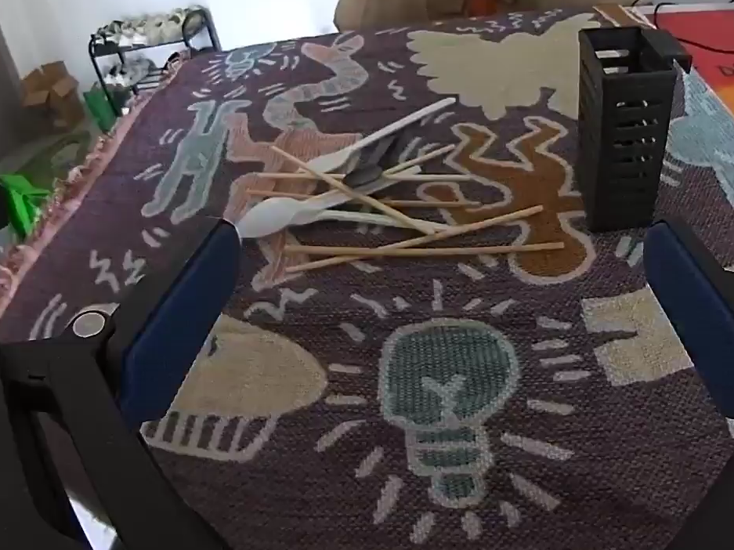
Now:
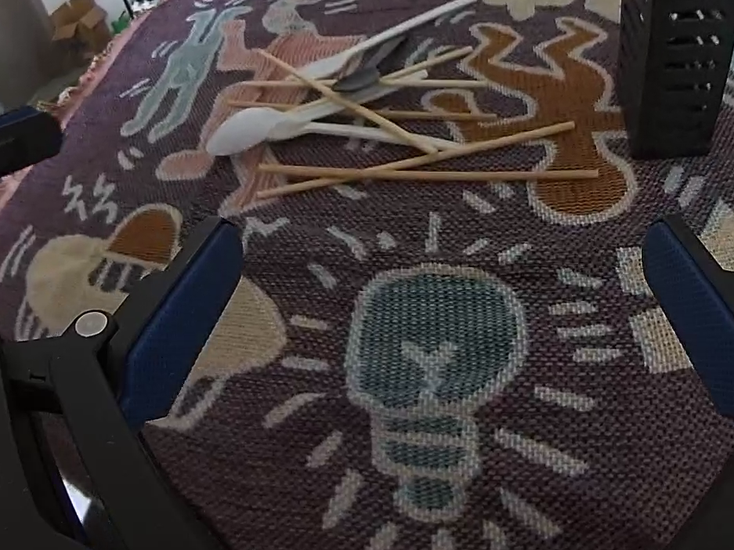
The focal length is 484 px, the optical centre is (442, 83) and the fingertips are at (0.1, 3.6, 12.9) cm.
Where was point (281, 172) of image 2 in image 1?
[304, 251]
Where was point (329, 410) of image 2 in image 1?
[371, 431]
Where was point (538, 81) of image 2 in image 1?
[512, 173]
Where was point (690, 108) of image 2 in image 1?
[636, 191]
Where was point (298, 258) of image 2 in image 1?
[331, 319]
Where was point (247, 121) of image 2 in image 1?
[271, 210]
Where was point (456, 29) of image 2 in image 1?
[439, 128]
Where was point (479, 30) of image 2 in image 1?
[459, 129]
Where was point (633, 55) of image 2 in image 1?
[588, 153]
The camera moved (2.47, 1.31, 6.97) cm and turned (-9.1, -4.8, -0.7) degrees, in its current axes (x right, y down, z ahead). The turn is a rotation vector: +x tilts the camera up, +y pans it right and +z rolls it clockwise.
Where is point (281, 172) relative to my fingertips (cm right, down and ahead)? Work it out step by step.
In image 1: (304, 251)
Lens distortion: large, but it has little effect on this depth
Without the rotation = (304, 251) rotated by (9.1, 4.8, 0.7) degrees = (350, 165)
Shift in x = 350 - 281 = 69 px
Pixels from centre = 350 - 442 = -92 px
Depth = (focal length * move right - pixels from centre * move ahead) / shift = (484 * 2.47 - (-92) * 6.97) / 69 = (1195.48 - (-641.24)) / 69 = 1836.72 / 69 = 26.6 cm
Right of the camera ~ -9.3 cm
Down from the camera ~ 5.1 cm
From the fingertips = (right, down, depth) - fingertips = (-9.3, 5.1, 26.6) - (0.1, 3.6, 12.9) = (-9.4, 1.5, 13.7) cm
Between the fingers? no
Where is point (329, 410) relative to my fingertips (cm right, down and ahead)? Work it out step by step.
In image 1: (371, 431)
Lens distortion: too large to triangulate
Depth by eye ~ 15.7 cm
Right of the camera ~ -4.5 cm
Down from the camera ~ 13.0 cm
From the fingertips = (right, down, depth) - fingertips = (-4.5, 13.0, 15.7) - (0.1, 3.6, 12.9) = (-4.6, 9.4, 2.8) cm
Between the fingers? no
